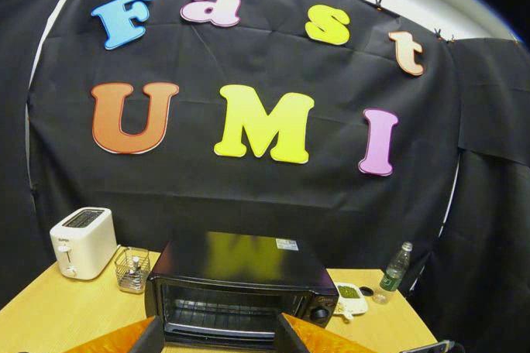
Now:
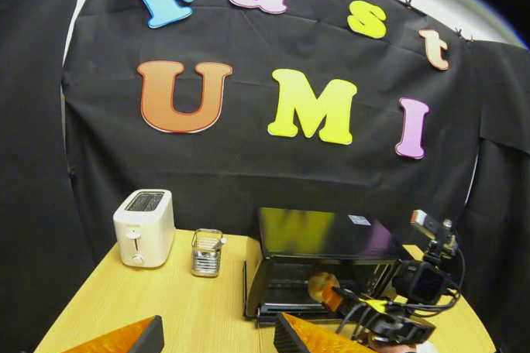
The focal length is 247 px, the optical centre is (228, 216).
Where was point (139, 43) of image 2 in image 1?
[95, 65]
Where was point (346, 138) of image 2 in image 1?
[301, 157]
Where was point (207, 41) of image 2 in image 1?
[157, 60]
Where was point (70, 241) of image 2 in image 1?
[31, 252]
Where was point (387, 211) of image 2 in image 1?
[350, 234]
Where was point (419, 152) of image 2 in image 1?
[387, 169]
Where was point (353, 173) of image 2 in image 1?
[311, 193]
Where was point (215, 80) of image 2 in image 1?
[161, 100]
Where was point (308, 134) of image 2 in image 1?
[257, 153]
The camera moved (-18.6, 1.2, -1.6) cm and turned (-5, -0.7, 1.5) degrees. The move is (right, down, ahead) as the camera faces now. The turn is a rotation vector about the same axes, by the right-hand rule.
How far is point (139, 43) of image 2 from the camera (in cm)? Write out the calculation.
In image 1: (95, 65)
Lens distortion: too large to triangulate
Estimated depth ≈ 61.5 cm
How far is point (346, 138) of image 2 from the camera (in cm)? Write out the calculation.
In image 1: (301, 157)
Lens distortion: too large to triangulate
Estimated depth ≈ 79.7 cm
